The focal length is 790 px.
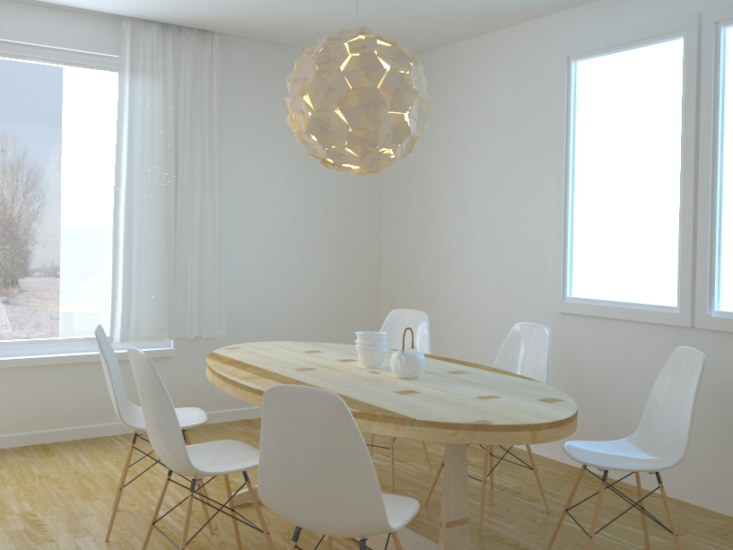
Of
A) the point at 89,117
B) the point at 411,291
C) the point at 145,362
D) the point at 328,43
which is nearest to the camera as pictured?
the point at 145,362

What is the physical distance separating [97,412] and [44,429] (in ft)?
1.08

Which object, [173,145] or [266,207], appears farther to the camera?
[266,207]

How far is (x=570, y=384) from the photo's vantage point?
4.71 meters

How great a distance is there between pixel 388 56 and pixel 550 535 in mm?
2218

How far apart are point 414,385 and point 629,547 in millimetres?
1224

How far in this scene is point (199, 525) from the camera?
3644mm

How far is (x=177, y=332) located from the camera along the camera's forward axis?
17.5 feet

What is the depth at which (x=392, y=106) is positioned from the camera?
3.18m

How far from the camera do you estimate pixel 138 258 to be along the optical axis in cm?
515

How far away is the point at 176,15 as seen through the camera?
4994 mm

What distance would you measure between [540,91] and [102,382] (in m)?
3.35

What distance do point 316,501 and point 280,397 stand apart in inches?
12.5

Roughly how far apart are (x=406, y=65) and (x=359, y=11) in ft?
5.75

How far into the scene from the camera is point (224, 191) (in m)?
5.57

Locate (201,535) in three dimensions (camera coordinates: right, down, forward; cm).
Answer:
(-72, 114, 352)

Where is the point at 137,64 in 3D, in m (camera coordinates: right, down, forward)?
(-1.49, -1.38, 5.15)

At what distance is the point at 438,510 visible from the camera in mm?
3900

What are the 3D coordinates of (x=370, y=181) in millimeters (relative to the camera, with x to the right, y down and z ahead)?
(28, -736, 6238)

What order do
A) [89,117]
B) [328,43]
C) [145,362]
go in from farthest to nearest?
[89,117]
[328,43]
[145,362]

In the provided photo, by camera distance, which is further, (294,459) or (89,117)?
(89,117)

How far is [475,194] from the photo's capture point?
539cm

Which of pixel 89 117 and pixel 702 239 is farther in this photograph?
pixel 89 117
